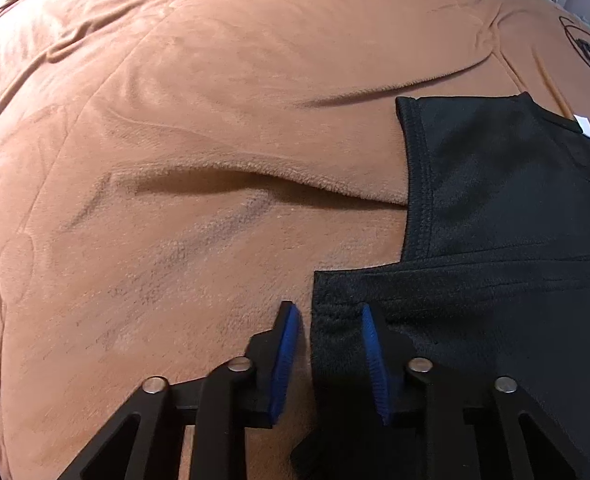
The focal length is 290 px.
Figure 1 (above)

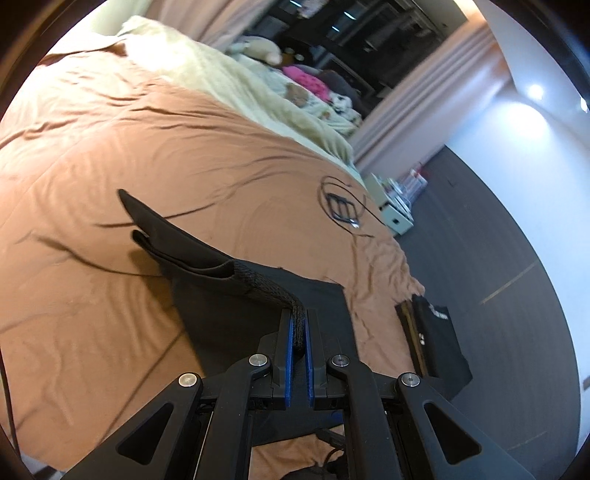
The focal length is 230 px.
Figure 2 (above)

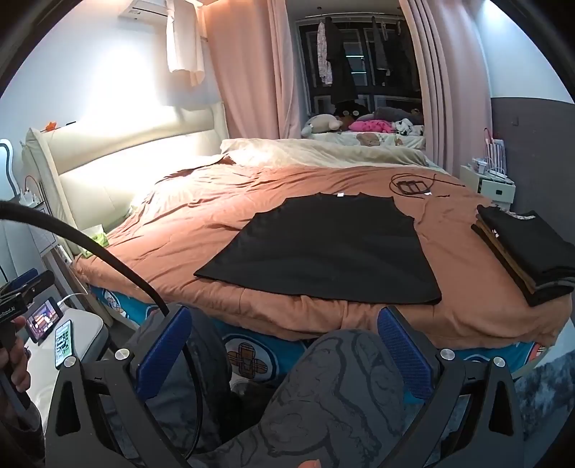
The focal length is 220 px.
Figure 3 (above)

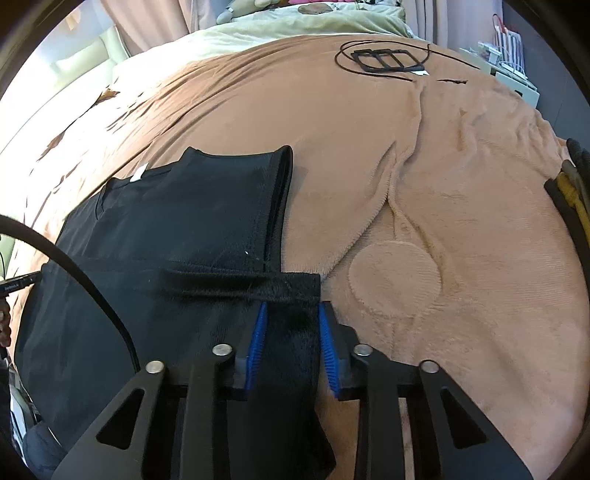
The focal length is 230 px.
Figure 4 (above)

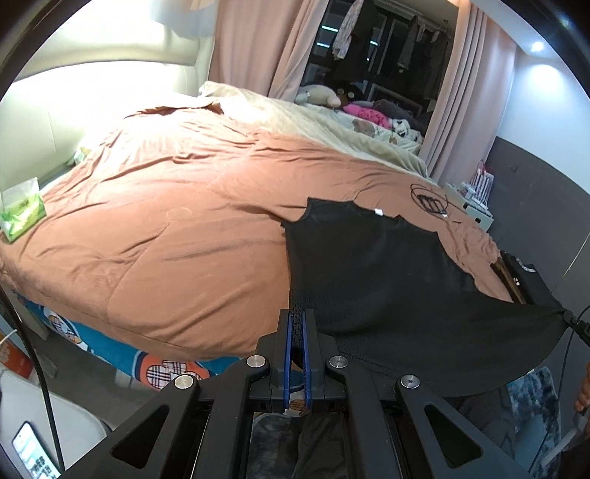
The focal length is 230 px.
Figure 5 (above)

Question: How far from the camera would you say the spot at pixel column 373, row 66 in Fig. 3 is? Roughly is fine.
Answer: approx. 56 inches

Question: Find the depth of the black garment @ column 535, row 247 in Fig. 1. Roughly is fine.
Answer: approx. 4 inches

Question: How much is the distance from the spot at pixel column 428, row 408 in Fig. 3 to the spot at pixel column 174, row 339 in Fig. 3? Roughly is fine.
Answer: approx. 4 inches

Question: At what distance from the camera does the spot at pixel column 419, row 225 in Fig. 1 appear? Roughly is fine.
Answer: approx. 5 inches

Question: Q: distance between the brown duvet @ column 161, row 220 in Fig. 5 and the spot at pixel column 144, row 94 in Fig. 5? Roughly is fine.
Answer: approx. 30 inches

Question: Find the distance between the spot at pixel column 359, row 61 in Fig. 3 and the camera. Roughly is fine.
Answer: approx. 56 inches

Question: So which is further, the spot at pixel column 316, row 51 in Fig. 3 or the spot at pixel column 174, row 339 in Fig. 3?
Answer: the spot at pixel column 316, row 51 in Fig. 3

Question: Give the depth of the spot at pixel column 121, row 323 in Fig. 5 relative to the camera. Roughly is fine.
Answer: approx. 8 inches

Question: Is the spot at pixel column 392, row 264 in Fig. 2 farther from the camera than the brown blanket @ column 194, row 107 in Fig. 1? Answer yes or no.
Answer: yes

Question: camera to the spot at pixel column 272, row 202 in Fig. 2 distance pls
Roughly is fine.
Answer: approx. 22 inches

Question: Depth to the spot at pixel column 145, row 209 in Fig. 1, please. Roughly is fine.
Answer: approx. 5 inches

